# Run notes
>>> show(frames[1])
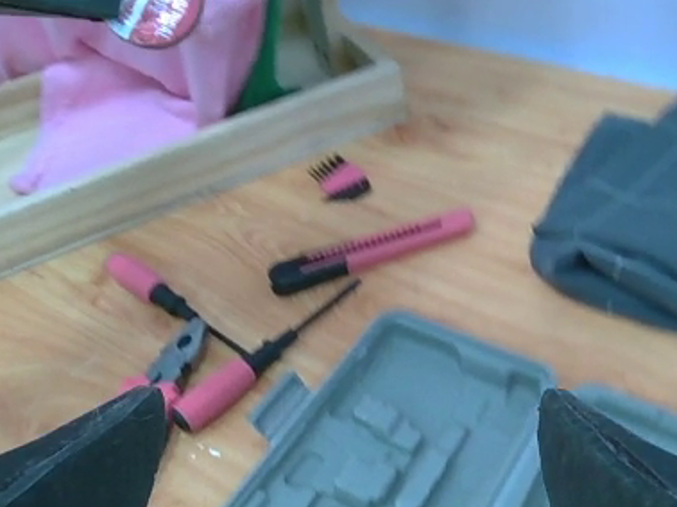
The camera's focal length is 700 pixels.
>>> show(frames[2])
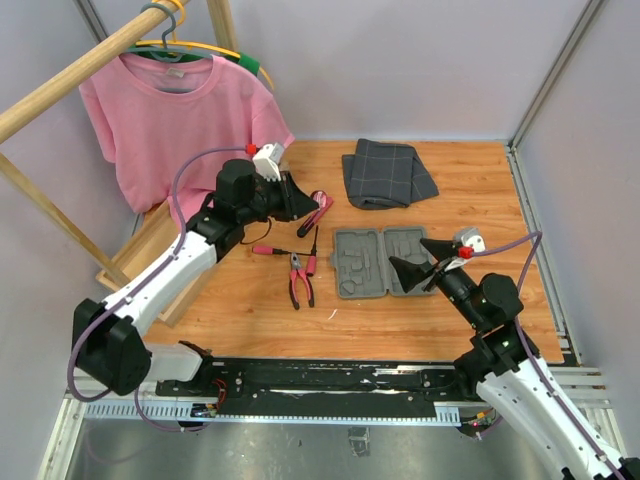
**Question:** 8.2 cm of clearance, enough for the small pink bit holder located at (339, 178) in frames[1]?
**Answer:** Yes.

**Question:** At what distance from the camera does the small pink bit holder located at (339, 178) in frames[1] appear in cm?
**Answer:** 58.4 cm.

